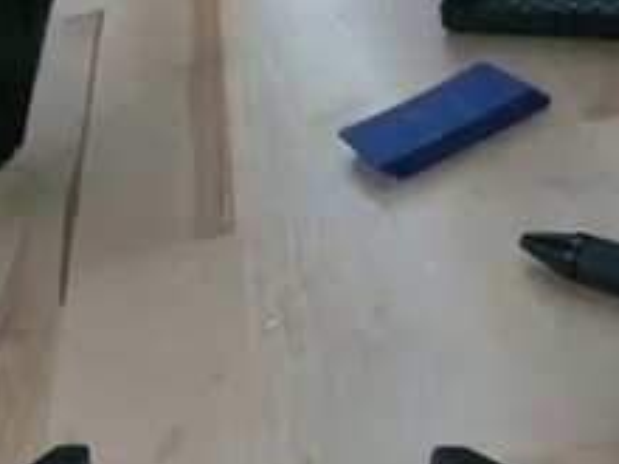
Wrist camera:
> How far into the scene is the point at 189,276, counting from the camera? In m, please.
Roughly 0.217 m.
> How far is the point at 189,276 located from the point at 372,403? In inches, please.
Roughly 2.4 in.
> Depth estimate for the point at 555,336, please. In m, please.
0.184 m, roughly.
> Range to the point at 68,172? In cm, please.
About 26.3 cm from the camera.
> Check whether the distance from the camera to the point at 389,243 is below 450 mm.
Yes.
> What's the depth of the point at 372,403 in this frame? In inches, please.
Roughly 7.0 in from the viewpoint.
